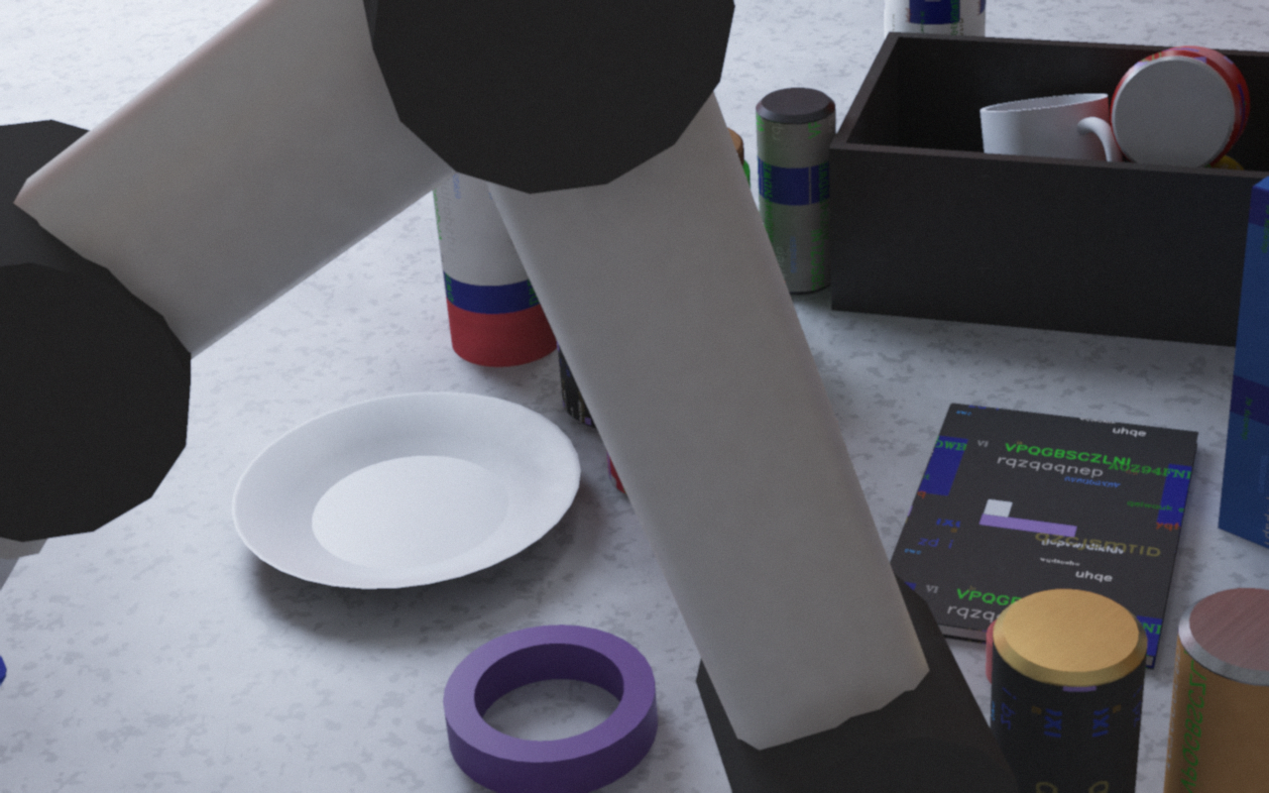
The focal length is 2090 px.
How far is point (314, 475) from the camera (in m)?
1.260
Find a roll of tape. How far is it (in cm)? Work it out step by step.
Position in the image: (556, 757)
Edge pixels: (444, 708), (656, 708)
Apparent size = 656 − 444 = 212 px
Physical size ≈ 10.6 cm
Distance = focal length × physical size ÷ apparent size = 2090 × 10.6 ÷ 212 = 104.5 cm
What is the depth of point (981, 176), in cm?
132.6
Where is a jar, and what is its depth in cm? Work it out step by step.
Position in the image: (1180, 108)
Edge pixels: (1113, 100), (1248, 110)
Apparent size = √((1248 − 1113)² + (110 − 100)²) = 135 px
Physical size ≈ 8.6 cm
Distance = focal length × physical size ÷ apparent size = 2090 × 8.6 ÷ 135 = 133.1 cm
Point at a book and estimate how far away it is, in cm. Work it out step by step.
Position in the image: (1045, 515)
Edge pixels: (910, 510), (1176, 550)
Apparent size = √((1176 − 910)² + (550 − 510)²) = 269 px
Physical size ≈ 14.8 cm
Distance = focal length × physical size ÷ apparent size = 2090 × 14.8 ÷ 269 = 115.0 cm
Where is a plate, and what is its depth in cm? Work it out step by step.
Position in the image: (405, 490)
Edge pixels: (232, 512), (579, 467)
Apparent size = √((579 − 232)² + (512 − 467)²) = 350 px
Physical size ≈ 20.2 cm
Distance = focal length × physical size ÷ apparent size = 2090 × 20.2 ÷ 350 = 120.6 cm
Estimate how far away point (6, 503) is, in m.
0.680
